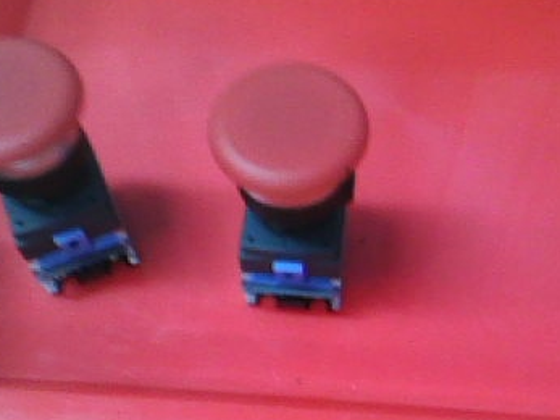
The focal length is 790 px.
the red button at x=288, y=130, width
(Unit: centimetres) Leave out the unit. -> 4
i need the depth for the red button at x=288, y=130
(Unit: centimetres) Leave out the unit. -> 19
